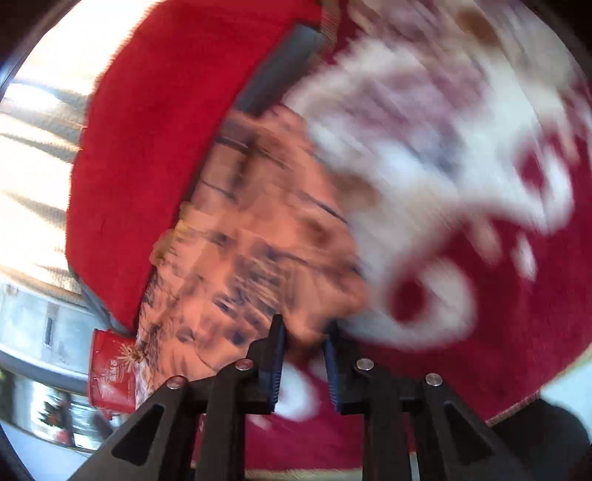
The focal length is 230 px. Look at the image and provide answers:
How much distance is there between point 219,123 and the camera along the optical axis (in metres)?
0.374

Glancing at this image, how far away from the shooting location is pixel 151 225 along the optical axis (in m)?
0.512

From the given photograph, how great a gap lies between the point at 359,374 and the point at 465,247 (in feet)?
0.325

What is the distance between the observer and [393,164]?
0.157 meters

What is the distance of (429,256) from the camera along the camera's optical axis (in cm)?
12.5

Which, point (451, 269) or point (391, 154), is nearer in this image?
point (451, 269)

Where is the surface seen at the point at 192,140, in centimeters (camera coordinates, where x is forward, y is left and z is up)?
(39.6, 22.9, 25.6)

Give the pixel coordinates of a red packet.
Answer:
(111, 374)

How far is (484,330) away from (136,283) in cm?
83.9

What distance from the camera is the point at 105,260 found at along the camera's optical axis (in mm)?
615

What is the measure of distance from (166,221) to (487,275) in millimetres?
609

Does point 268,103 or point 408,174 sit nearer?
point 408,174

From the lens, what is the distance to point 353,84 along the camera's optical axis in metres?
0.201

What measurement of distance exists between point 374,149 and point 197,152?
15.32 inches

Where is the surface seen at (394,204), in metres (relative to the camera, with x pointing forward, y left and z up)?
(0.150, -0.067, 0.041)

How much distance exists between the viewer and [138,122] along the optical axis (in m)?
0.381

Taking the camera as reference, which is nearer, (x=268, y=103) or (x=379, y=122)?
(x=379, y=122)

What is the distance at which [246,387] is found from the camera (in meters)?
0.070
